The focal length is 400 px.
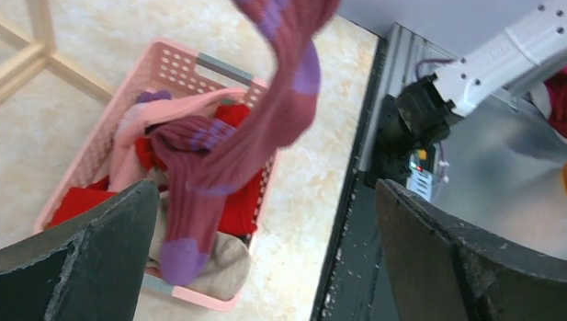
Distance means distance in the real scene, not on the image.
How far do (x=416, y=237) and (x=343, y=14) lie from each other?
844mm

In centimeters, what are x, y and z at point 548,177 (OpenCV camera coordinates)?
(50.9, 3.2, 78.7)

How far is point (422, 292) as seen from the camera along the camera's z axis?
10.7 centimetres

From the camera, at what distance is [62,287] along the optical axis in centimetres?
7.9

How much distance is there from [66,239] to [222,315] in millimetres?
420

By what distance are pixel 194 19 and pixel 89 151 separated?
1.093 ft

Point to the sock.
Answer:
(273, 101)

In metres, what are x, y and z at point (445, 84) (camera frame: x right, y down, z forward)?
(0.218, -0.104, 0.541)

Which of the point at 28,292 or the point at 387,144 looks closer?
the point at 28,292

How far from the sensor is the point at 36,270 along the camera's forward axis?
0.230 feet

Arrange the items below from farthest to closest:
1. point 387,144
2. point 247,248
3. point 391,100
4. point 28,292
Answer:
point 391,100
point 387,144
point 247,248
point 28,292

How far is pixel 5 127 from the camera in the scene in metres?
0.471

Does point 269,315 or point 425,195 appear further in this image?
point 425,195

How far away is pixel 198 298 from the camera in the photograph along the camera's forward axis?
38.9 cm

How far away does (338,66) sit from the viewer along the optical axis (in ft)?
2.402

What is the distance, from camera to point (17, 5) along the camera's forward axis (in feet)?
1.805

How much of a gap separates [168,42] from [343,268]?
38.3 centimetres

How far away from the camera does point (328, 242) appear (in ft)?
1.854
